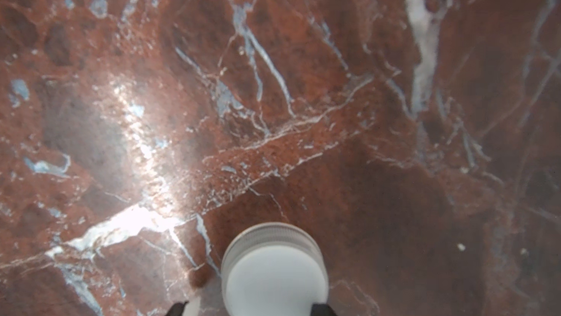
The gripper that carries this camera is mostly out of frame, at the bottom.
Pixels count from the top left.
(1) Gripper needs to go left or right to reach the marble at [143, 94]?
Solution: Left.
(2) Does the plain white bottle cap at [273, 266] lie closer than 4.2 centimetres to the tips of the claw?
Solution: Yes.
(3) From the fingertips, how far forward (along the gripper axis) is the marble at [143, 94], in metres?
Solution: 0.023 metres.
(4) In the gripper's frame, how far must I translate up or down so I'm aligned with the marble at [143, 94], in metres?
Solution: Up 0.070 metres.
